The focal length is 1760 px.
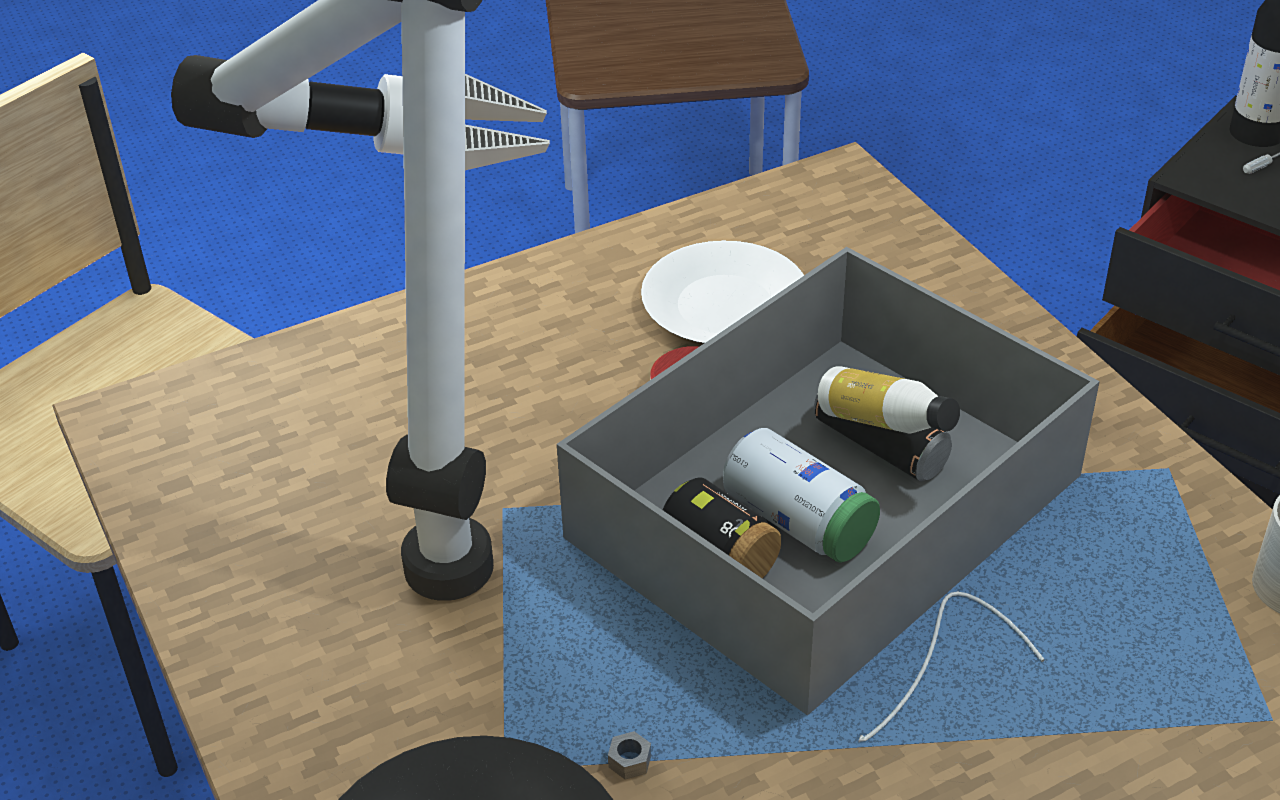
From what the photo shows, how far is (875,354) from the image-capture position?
5.955 ft

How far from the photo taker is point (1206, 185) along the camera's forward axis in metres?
2.412

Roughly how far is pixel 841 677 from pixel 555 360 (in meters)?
0.508

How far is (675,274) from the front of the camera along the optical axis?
1923 mm

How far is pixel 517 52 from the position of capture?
4014 mm

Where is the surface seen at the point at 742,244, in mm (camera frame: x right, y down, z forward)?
(113, -172, 1945)

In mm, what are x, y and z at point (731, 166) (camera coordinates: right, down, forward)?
(190, -484, 3654)

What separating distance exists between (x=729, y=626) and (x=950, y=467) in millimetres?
323

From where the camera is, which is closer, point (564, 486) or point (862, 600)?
point (862, 600)

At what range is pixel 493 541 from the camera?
1645mm

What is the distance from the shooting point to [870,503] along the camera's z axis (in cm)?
158.1

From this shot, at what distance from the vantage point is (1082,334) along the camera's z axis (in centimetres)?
240.8

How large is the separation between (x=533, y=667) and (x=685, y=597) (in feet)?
0.476

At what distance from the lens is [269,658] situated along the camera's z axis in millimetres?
1545

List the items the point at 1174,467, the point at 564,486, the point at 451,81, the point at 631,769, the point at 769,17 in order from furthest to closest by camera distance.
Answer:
the point at 769,17
the point at 1174,467
the point at 564,486
the point at 631,769
the point at 451,81

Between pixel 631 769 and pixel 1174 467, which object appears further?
pixel 1174 467

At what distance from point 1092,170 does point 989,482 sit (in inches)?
88.09
